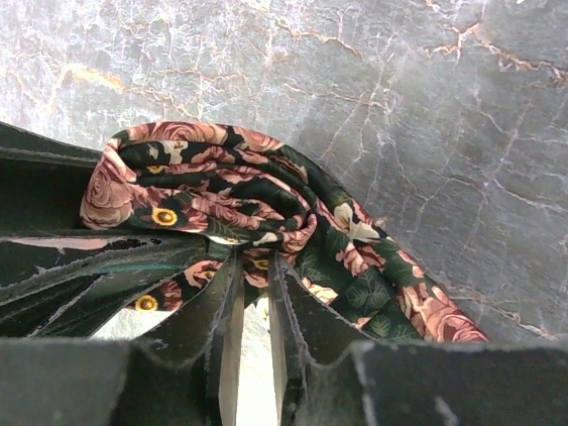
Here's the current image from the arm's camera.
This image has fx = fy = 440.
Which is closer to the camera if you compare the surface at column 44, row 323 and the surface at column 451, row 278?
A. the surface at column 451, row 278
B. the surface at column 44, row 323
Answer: B
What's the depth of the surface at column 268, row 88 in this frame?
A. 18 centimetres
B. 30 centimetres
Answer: A
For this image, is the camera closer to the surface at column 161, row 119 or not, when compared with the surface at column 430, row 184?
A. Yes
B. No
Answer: B
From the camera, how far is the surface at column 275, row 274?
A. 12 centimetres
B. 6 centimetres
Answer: A
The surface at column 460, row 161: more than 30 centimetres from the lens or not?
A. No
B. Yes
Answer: A
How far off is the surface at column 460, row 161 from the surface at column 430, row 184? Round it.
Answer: 1 centimetre
